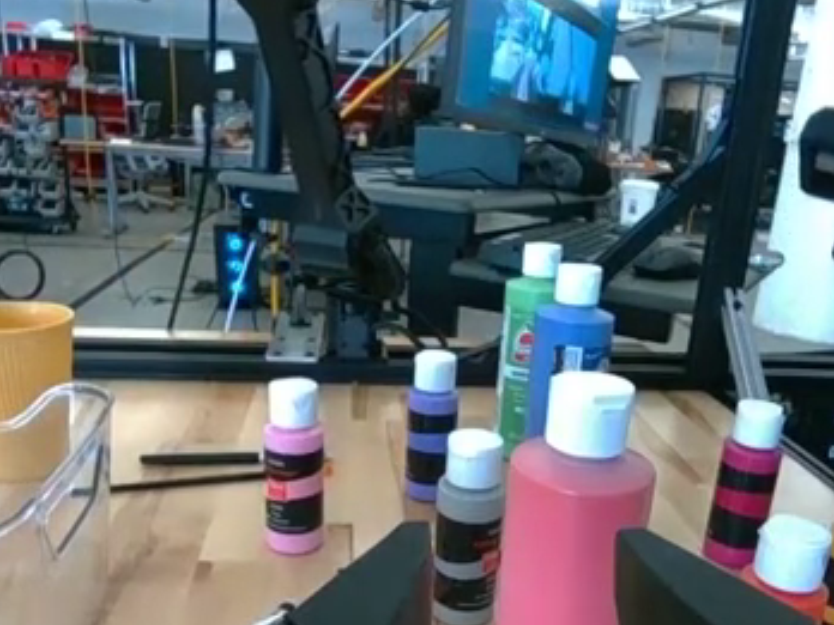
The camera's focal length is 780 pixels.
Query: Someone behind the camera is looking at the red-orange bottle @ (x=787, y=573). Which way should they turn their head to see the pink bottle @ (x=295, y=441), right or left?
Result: Left.
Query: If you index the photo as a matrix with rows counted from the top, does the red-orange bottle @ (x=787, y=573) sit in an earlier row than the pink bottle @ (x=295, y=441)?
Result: No.
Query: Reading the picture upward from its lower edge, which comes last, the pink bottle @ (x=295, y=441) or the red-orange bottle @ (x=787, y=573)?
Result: The pink bottle.
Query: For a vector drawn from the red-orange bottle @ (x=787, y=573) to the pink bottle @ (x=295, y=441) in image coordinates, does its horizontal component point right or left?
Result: Left.
